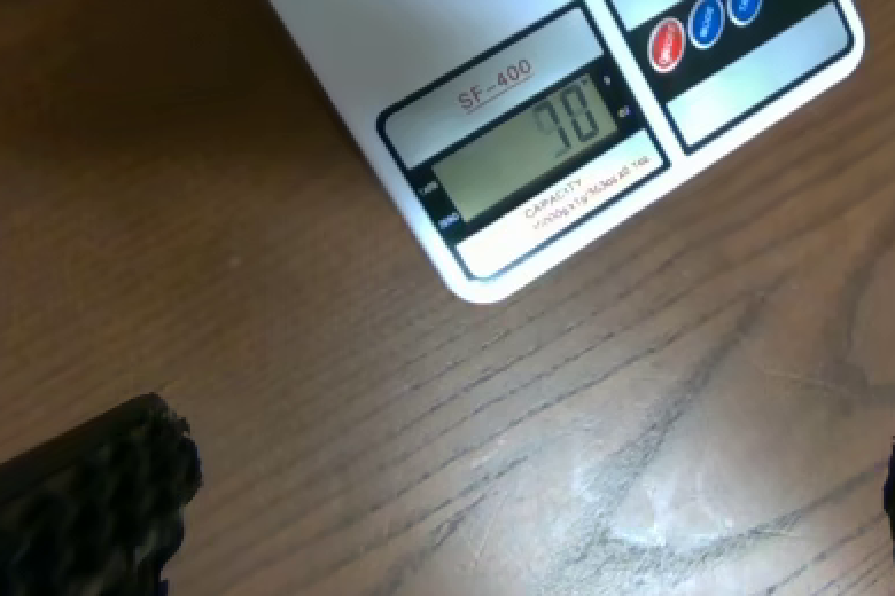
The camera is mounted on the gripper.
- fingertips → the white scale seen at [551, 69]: 132 mm.
